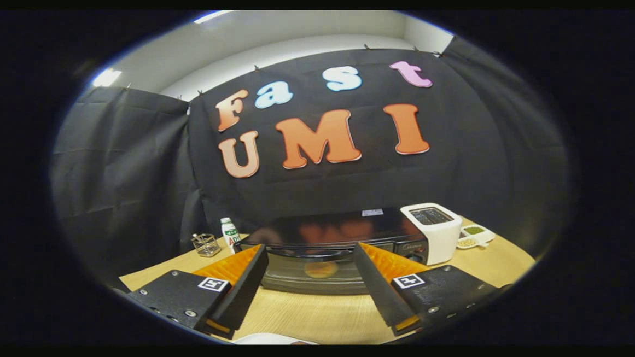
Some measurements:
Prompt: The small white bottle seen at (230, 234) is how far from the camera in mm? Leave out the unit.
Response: 569

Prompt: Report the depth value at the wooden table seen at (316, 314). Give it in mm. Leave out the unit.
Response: 235

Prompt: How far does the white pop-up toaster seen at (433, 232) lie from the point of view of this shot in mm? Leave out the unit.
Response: 305

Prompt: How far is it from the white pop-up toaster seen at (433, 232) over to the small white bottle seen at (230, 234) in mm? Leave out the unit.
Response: 633

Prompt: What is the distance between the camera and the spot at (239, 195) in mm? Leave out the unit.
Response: 934

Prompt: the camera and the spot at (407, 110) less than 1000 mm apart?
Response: Yes

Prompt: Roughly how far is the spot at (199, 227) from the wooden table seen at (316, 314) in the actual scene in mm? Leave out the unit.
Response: 1144

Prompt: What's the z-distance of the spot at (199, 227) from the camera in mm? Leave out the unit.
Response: 1016

